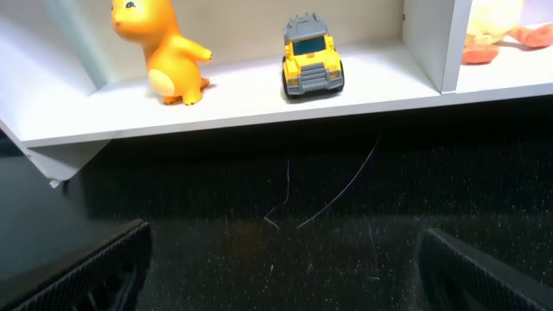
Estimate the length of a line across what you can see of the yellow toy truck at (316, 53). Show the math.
Real size ≈ 5.4 cm
Edge pixels: (283, 58), (336, 51)
Apparent size = √((336 − 283)² + (58 − 51)²) = 53 px
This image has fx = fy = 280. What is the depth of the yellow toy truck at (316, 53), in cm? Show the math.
Depth = focal length × real size ÷ apparent size = 280 × 5.4 ÷ 53 = 28.5 cm
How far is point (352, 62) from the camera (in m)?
0.365
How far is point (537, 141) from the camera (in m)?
0.307
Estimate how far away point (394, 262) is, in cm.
23.2
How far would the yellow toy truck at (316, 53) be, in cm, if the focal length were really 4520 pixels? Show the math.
Depth = focal length × real size ÷ apparent size = 4520 × 5.4 ÷ 53 = 460.5 cm
